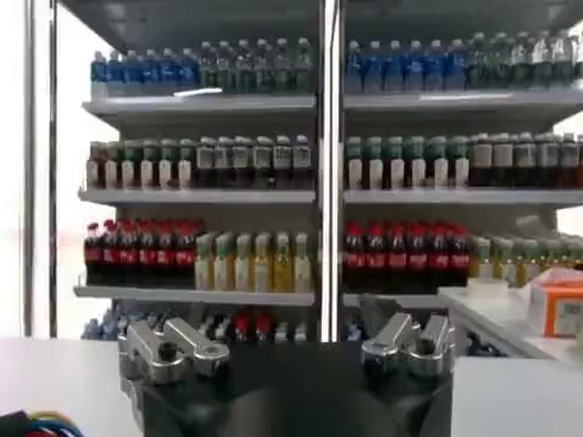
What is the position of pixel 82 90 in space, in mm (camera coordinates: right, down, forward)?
(-1097, -668, 2013)

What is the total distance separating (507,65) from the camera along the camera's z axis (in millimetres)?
1418

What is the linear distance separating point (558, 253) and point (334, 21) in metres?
1.071

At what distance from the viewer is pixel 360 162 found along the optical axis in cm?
140.9

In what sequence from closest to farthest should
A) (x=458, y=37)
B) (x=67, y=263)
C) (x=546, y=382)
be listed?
(x=546, y=382) < (x=458, y=37) < (x=67, y=263)

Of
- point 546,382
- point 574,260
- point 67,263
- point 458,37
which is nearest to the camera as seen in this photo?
point 546,382

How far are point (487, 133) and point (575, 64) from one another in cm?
34.9

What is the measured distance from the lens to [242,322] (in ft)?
4.600

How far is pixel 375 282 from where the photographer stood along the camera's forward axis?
1.392 meters

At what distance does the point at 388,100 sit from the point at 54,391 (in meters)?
1.274

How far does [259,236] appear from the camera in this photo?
1434mm

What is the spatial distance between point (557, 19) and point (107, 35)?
1.800m

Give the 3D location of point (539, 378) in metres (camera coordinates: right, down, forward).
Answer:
(0.346, 0.223, 0.556)

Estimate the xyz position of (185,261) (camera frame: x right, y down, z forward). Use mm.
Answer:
(-388, 158, 1420)

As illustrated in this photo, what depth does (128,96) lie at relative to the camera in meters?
1.512

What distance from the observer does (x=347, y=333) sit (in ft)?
4.562

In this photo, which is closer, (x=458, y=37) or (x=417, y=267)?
(x=417, y=267)

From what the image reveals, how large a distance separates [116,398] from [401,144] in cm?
122.3

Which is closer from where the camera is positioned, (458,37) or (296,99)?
(296,99)

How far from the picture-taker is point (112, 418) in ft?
1.358

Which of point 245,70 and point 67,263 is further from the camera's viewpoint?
point 67,263

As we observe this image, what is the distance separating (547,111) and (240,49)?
1.153 metres

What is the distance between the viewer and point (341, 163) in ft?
4.153
